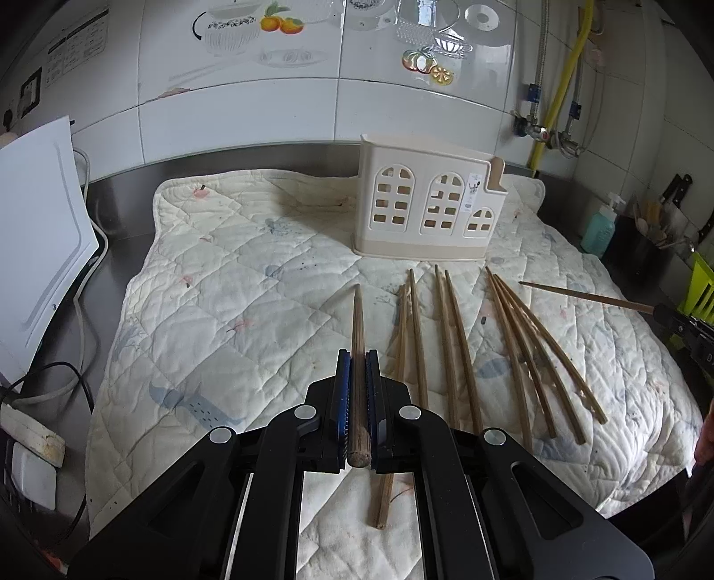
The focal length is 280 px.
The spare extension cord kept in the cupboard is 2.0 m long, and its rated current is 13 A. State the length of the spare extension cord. 2.0 m
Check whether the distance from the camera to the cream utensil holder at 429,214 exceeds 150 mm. Yes.
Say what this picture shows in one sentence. A black gripper holds a wooden chopstick above a quilted mat where more chopsticks lie in front of a cream plastic holder.
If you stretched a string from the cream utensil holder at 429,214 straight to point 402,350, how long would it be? 167 mm.
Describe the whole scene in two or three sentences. A kitchen-like counter is covered with a pale quilted cloth, with several wooden chopsticks spread across it and a cream plastic holder near the back. A black gripper in the foreground grips one chopstick, and another gripper on the right holds a second one. White tiles with fruit and dish decorations line the wall behind, with a yellow pipe and a soap bottle on the right.
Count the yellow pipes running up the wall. One
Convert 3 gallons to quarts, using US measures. 3 US gallons is equal to 12 US quarts.
